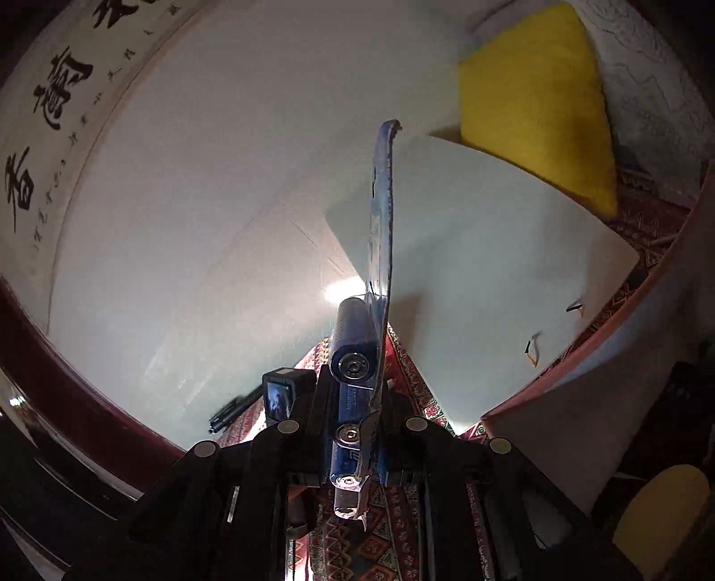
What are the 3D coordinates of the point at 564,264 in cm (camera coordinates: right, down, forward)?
(22.9, -4.2, 22.7)

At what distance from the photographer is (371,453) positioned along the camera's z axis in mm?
83

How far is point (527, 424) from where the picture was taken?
11.9cm

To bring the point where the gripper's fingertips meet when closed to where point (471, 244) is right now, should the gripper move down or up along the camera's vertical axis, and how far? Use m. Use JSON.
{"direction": "up", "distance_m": 0.110}

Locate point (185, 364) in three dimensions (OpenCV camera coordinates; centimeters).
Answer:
(-50.5, 18.5, 71.2)

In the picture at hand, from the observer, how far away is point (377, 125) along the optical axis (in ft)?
1.644

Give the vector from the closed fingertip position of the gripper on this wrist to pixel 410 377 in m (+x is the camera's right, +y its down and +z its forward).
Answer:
(0.074, 0.058, 0.207)

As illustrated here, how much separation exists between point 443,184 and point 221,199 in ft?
1.513

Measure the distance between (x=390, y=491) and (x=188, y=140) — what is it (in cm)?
73.3

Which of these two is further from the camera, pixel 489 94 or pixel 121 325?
pixel 121 325

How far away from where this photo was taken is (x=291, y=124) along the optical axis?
48.0cm

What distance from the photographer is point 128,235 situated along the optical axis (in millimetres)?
523

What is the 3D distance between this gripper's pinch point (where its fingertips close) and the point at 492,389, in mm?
179

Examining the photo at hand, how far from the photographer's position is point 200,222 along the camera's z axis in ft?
1.802

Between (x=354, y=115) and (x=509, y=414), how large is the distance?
59.3 centimetres

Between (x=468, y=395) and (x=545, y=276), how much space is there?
150mm

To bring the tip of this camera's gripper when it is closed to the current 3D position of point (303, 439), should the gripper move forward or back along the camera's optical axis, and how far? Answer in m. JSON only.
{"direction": "back", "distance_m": 0.056}

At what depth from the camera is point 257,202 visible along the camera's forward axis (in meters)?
0.551

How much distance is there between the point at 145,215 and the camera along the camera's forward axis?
1.681 ft

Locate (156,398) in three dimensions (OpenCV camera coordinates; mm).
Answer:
(-695, 338, 758)

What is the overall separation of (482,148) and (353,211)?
0.272 m

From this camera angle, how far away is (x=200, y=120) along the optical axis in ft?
1.443

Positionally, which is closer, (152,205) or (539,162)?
(539,162)

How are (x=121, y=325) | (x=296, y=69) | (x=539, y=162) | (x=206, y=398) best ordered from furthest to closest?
(x=206, y=398) > (x=121, y=325) > (x=296, y=69) > (x=539, y=162)

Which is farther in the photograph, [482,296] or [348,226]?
[348,226]

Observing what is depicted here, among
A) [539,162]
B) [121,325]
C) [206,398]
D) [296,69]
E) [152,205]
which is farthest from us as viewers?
[206,398]

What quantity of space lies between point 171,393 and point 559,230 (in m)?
1.069
